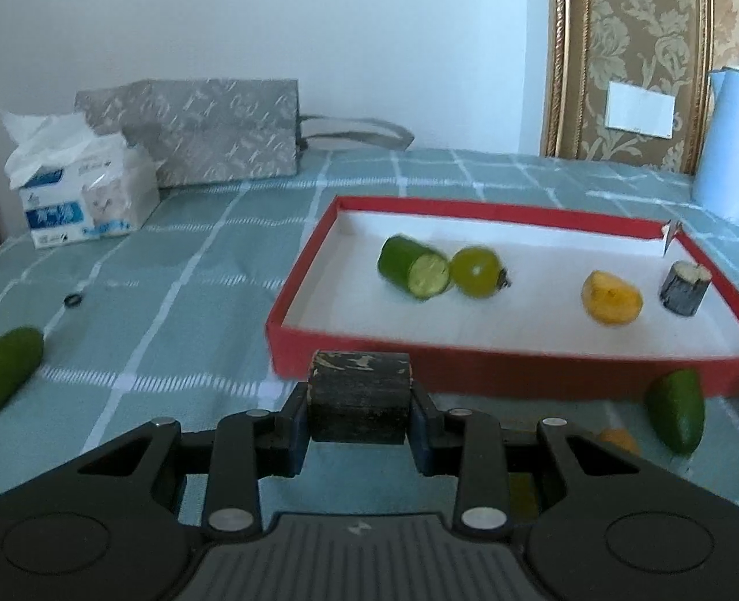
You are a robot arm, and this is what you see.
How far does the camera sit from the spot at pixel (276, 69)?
The spot at pixel (276, 69) appears at a camera distance of 67.9 cm.
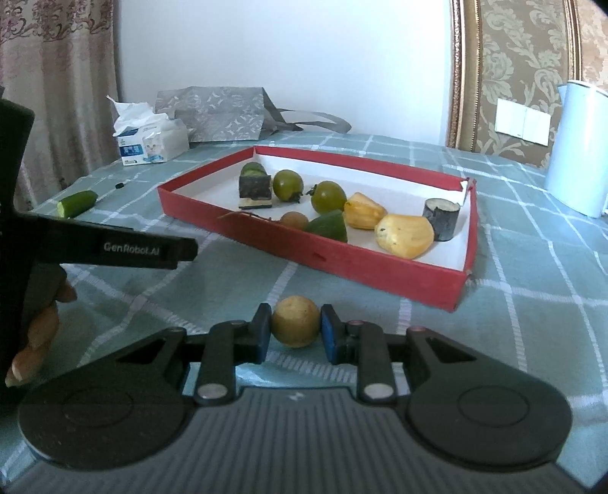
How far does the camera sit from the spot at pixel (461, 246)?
The spot at pixel (461, 246) appears at a camera distance of 22.6 cm.
